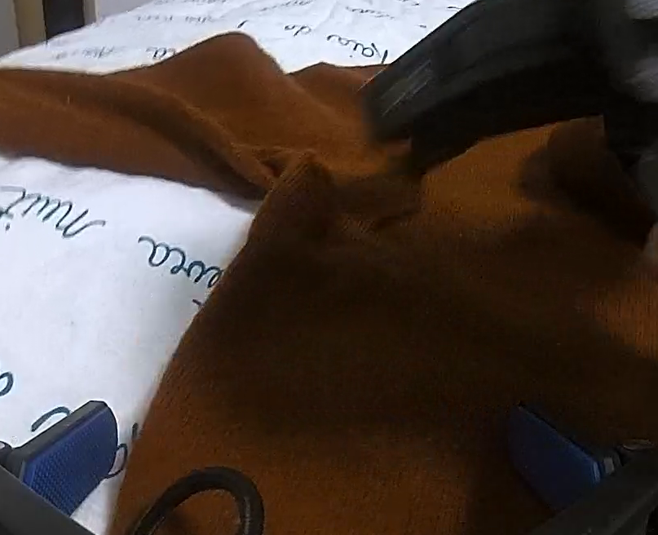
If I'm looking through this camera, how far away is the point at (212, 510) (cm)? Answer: 11.9 cm.
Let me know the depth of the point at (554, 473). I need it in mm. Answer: 112 mm.
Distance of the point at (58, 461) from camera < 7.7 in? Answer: Yes
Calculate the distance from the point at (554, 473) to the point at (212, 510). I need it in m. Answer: 0.070 m or so.
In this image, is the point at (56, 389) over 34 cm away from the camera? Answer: No
